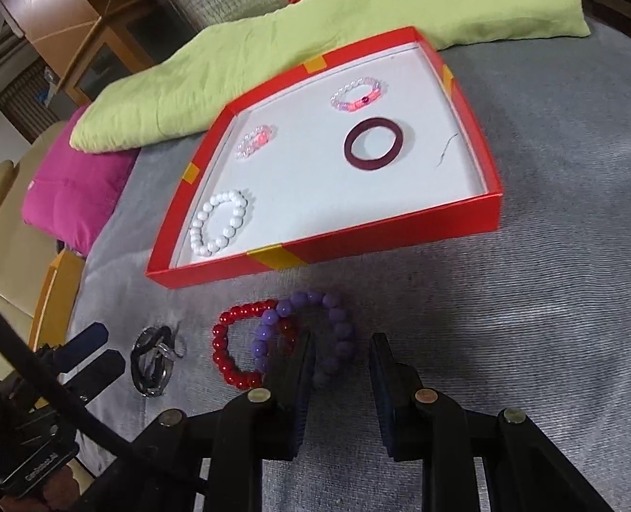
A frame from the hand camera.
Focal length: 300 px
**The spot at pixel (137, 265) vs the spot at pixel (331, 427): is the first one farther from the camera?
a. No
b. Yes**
b

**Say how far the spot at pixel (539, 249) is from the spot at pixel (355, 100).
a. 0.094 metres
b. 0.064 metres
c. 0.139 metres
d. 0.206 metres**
d

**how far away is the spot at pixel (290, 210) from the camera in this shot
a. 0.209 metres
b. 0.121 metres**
a

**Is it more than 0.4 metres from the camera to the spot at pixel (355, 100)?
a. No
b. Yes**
a

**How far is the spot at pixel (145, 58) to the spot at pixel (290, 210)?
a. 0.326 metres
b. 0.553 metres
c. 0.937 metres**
c

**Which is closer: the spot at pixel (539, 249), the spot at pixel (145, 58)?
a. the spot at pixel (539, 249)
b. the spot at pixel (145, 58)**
a

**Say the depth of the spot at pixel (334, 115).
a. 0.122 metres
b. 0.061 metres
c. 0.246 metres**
c

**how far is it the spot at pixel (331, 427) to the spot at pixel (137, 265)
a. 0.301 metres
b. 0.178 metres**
a

